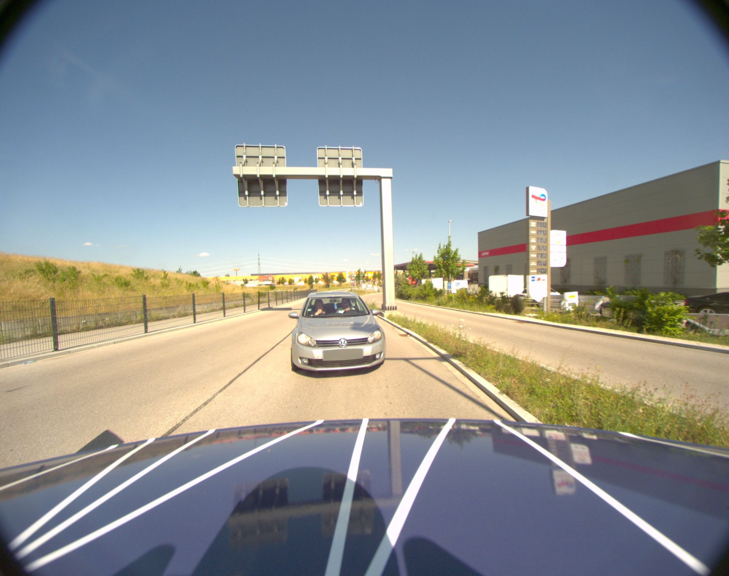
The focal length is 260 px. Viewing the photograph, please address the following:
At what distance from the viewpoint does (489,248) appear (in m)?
38.4

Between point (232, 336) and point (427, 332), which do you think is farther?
point (232, 336)

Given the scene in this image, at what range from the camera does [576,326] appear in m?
10.00

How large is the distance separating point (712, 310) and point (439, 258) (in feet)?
46.6

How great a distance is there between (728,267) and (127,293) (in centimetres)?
3267

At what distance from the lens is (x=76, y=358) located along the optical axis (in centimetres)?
652

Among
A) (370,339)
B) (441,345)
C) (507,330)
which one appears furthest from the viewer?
(507,330)

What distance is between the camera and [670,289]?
61.5 ft

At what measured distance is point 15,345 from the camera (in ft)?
28.7

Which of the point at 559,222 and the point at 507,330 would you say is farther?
the point at 559,222

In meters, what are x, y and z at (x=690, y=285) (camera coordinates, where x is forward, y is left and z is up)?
(17.68, -22.44, 0.35)

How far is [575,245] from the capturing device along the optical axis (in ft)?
83.7

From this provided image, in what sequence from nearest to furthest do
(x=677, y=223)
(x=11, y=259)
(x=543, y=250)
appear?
1. (x=543, y=250)
2. (x=677, y=223)
3. (x=11, y=259)

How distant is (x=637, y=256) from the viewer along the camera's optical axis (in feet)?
67.7

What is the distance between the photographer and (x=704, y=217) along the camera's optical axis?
1698 centimetres

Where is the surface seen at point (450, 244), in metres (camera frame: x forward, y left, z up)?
(21.28, -7.00, 3.83)

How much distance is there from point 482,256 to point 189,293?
39.7m

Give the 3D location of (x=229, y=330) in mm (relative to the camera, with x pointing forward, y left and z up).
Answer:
(10421, 5537, -1625)

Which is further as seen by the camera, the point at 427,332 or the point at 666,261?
the point at 666,261

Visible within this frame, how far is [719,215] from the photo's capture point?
747 cm

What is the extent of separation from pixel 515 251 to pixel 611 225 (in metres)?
11.3

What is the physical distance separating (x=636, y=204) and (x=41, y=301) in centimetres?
4026

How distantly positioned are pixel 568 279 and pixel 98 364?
34.2 meters
